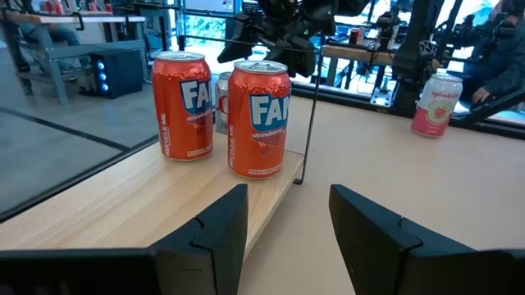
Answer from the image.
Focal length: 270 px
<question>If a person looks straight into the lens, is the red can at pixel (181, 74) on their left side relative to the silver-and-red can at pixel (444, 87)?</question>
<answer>No</answer>
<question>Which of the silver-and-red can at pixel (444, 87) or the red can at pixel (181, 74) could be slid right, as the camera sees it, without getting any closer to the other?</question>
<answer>The silver-and-red can</answer>
